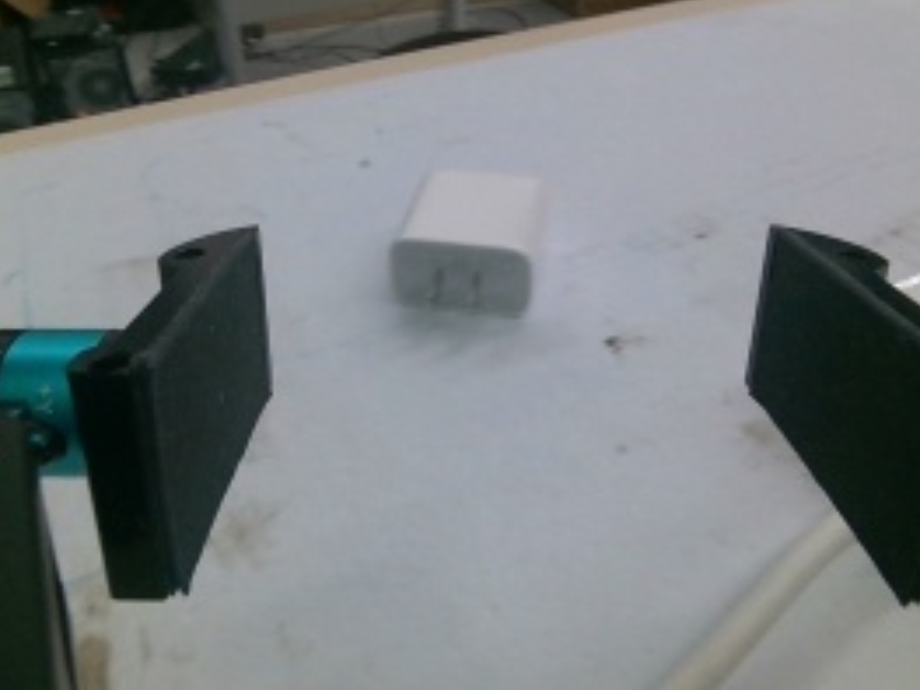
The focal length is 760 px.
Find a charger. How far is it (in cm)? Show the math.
Position in the image: (466, 243)
Edge pixels: (398, 235), (538, 247)
Apparent size = √((538 - 398)² + (247 - 235)²) = 141 px
True size ≈ 4.5 cm
Distance = focal length · true size / apparent size = 760 · 4.5 / 141 = 24.3 cm
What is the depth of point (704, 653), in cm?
15.6
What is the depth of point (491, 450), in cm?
21.0
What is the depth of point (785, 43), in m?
0.462
